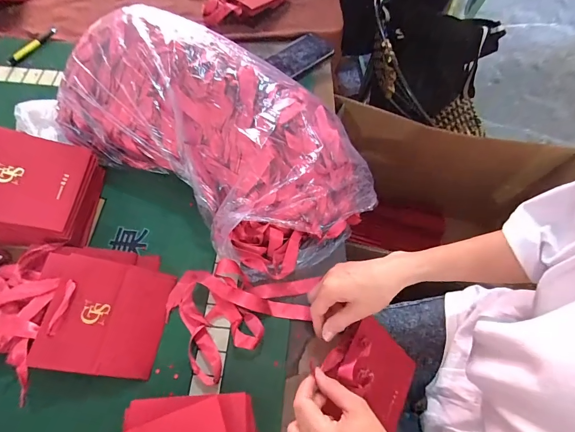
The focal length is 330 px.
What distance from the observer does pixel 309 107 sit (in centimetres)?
49.2

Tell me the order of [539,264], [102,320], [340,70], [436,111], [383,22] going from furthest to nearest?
[340,70]
[436,111]
[383,22]
[102,320]
[539,264]

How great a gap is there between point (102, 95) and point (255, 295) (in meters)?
0.372

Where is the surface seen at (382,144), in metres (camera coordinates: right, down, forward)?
(0.248, -0.186, 0.858)

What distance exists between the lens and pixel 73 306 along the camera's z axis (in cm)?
41.4

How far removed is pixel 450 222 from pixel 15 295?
99.6 cm

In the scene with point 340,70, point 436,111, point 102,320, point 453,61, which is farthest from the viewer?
point 340,70

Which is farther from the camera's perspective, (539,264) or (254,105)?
(254,105)

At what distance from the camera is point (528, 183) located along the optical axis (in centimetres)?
80.4

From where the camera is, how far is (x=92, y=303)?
1.394 feet

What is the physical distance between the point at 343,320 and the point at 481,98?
1237 mm

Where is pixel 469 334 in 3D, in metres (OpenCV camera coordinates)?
(0.258, 0.168, 0.464)

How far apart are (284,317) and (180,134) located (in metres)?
0.302

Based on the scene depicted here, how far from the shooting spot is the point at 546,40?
139.3 cm

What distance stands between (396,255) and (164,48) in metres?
0.432

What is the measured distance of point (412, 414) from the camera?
1.726 feet

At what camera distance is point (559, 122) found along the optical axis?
47.96 inches

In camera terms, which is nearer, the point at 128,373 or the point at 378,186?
the point at 128,373

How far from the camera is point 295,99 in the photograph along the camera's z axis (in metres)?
0.491

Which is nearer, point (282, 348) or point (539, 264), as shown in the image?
point (539, 264)

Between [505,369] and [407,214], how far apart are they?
0.721 metres

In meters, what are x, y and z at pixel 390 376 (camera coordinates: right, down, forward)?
(0.138, 0.214, 0.437)

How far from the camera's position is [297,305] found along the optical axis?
0.472m
